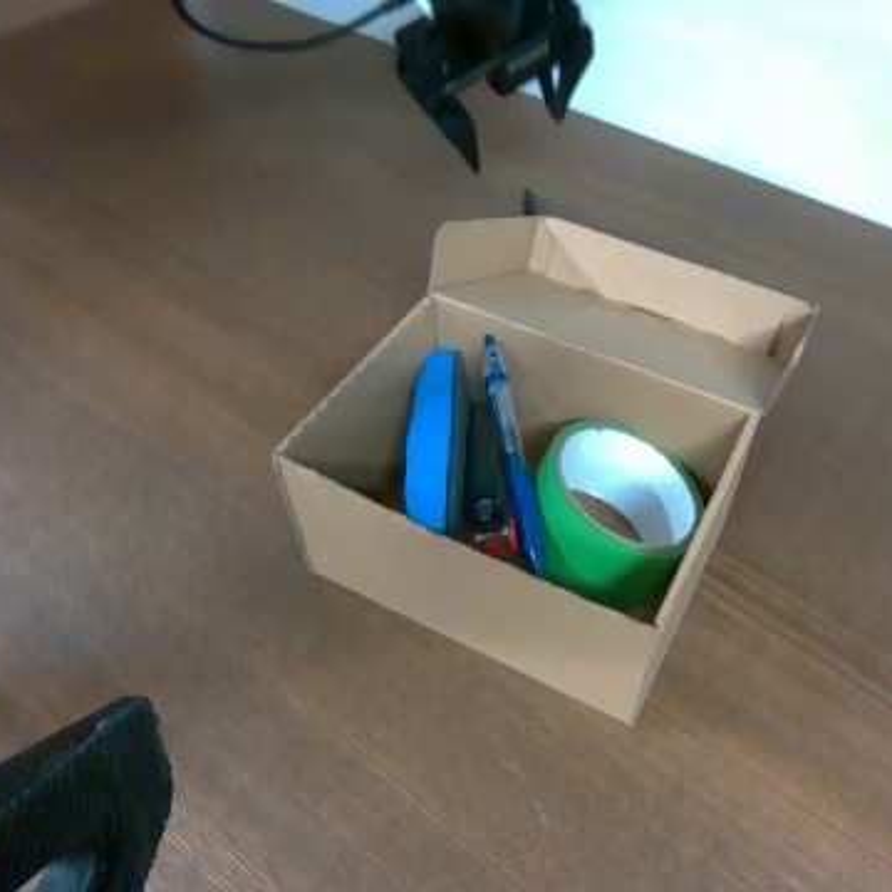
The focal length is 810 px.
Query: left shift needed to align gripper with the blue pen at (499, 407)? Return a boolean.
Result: true
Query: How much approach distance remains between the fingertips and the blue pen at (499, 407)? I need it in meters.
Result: about 0.321 m
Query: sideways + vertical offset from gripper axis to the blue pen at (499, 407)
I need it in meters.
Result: 0.033 m left; 0.087 m down
